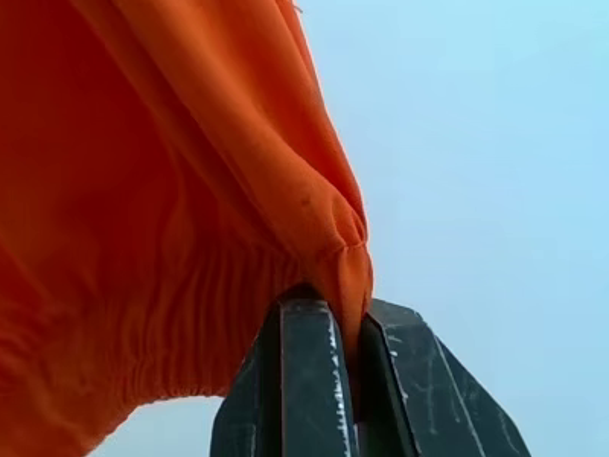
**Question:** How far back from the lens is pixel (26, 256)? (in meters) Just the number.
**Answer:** 0.126

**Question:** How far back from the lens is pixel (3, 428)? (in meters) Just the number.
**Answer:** 0.136

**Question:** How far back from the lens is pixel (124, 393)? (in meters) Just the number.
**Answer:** 0.125

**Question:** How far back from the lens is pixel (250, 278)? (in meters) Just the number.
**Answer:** 0.107

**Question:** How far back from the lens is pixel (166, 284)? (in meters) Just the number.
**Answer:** 0.118

